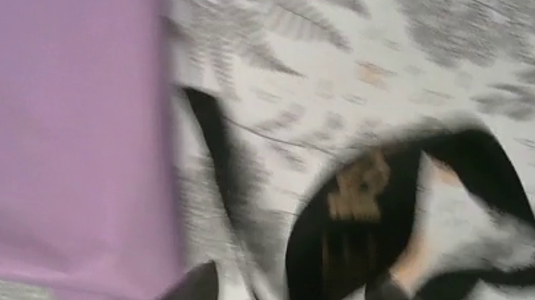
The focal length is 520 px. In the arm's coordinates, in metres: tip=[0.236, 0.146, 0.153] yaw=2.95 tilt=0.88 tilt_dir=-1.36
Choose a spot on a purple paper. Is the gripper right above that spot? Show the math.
Purple paper: at (15, 4)
Spot straight below the gripper: (407, 229)
Error right in the image ≈ -0.244 m
Error up in the image ≈ 0.135 m
Image right, in the arm's axes = (cos(yaw), sin(yaw)) = (cos(2.95), sin(2.95)) = (-0.982, 0.190)
Image up, in the arm's axes = (-sin(yaw), cos(yaw)) = (-0.190, -0.982)
Move = error right × image right + error up × image up = -0.244 × (-0.982, 0.190) + 0.135 × (-0.190, -0.982) = (0.214, -0.179) m
New position = tip + move = (0.236, 0.146) + (0.214, -0.179) = (0.450, -0.033) m
Distance to move = √(0.214² + (-0.179)²) = 0.279 m
Lined up (within 0.02 m)? 0.279 ≥ 0.02, so no
